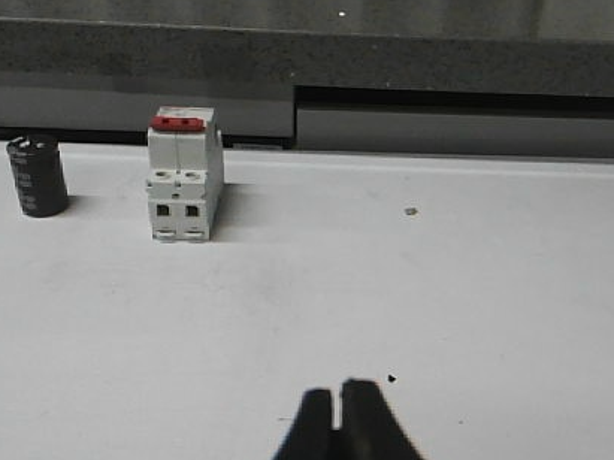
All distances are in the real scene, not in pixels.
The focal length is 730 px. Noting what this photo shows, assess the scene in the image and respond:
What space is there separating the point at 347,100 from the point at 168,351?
27.3 centimetres

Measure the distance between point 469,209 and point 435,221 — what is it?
3.1cm

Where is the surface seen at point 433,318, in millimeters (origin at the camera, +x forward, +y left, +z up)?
(404, -70, -49)

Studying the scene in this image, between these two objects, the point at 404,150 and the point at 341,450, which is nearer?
the point at 341,450

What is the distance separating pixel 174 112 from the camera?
18.52 inches

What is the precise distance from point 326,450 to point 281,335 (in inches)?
11.85

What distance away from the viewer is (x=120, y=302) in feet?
1.36

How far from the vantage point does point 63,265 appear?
1.459 ft

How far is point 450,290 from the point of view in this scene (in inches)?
16.84

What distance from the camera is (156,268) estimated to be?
44.4cm

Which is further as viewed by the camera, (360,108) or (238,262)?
(360,108)

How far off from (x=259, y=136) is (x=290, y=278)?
181 millimetres

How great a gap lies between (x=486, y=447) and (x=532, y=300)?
120mm

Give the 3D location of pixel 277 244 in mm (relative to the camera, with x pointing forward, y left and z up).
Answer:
(468, 19, -9)

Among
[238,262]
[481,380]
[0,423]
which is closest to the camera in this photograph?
[0,423]

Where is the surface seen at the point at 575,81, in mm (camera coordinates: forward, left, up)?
(526, -193, 107)

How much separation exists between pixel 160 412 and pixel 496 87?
338mm

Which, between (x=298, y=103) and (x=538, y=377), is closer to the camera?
(x=538, y=377)

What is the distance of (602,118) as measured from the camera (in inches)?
22.19

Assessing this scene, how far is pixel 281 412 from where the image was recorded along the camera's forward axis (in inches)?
13.46

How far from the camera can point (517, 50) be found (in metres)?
0.52

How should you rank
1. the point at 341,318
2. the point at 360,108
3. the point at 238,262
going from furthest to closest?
the point at 360,108, the point at 238,262, the point at 341,318

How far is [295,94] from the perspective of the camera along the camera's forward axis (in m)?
0.57
